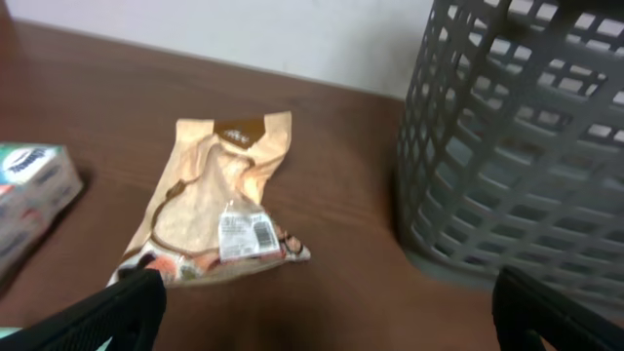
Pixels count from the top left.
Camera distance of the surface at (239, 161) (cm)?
33.0 cm

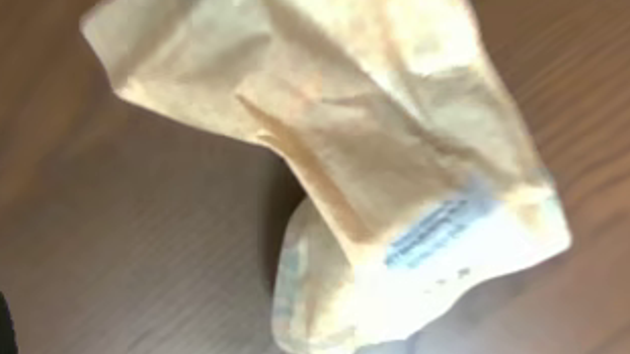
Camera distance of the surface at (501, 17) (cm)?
29.1 cm

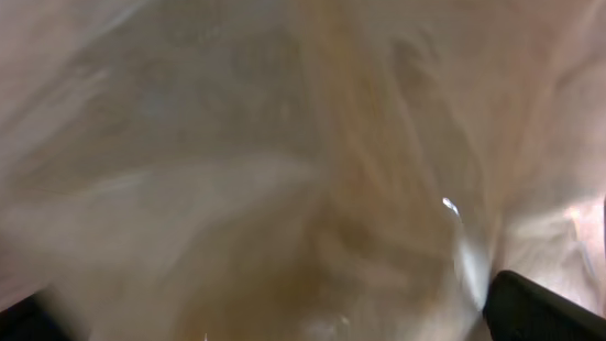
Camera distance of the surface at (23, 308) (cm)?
7.1 cm

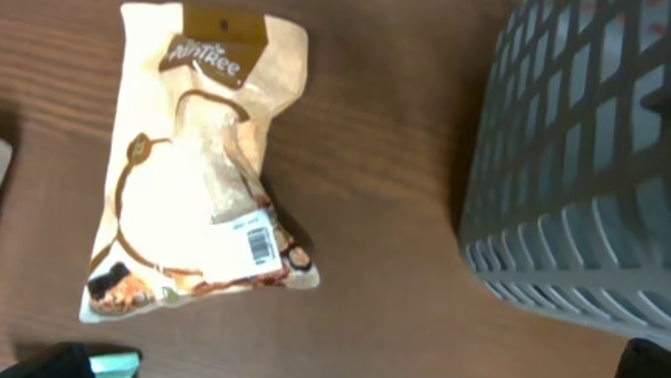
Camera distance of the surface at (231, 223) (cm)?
32.7 cm

